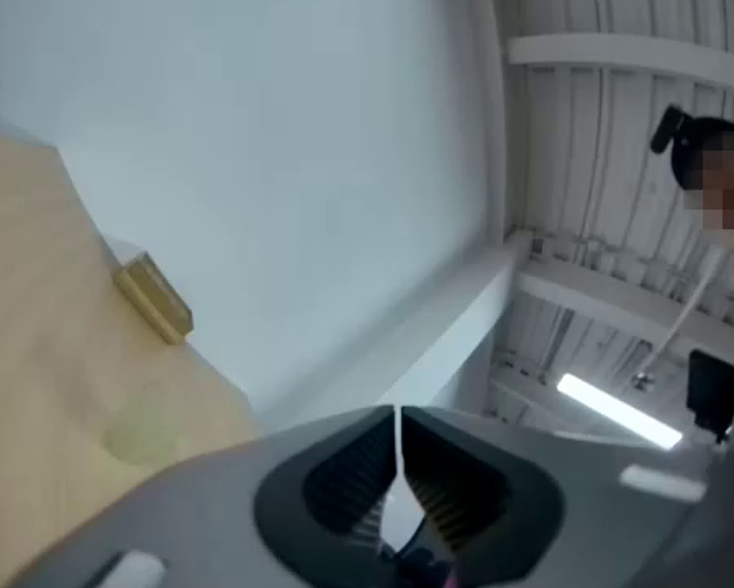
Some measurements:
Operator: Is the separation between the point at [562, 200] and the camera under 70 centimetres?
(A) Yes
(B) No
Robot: (B) No
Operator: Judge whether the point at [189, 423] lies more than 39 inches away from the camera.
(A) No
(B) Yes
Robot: (A) No
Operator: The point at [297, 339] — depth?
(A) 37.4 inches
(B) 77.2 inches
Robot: (A) 37.4 inches
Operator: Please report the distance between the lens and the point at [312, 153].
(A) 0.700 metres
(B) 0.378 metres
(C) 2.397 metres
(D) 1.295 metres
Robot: (A) 0.700 metres
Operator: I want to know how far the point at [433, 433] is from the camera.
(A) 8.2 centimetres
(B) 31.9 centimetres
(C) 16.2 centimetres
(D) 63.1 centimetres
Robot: (A) 8.2 centimetres
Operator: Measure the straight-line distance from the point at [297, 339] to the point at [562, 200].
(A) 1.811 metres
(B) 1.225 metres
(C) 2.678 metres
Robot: (A) 1.811 metres
